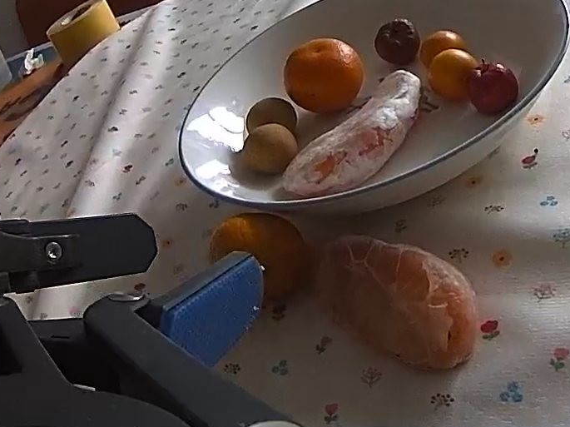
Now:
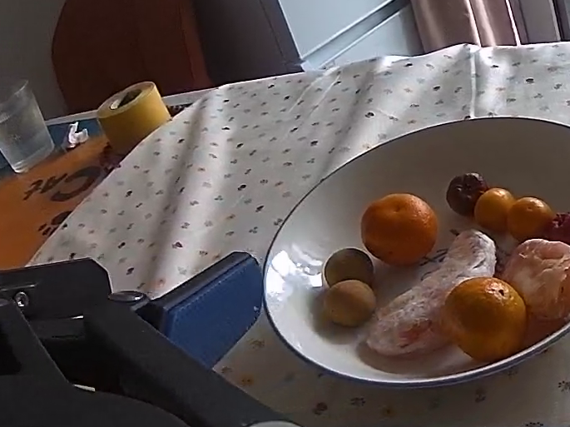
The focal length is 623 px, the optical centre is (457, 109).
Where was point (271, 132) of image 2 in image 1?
[215, 26]
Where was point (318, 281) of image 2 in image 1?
[241, 136]
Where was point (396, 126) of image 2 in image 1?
hidden
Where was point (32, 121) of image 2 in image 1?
out of view
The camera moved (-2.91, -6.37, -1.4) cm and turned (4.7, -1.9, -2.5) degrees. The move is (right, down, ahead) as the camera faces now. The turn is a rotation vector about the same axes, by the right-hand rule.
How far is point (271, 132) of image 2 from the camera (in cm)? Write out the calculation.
In image 1: (215, 26)
Lens distortion: too large to triangulate
Depth ≈ 56.8 cm
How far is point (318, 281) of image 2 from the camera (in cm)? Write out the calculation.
In image 1: (241, 136)
Lens distortion: too large to triangulate
Depth ≈ 34.5 cm
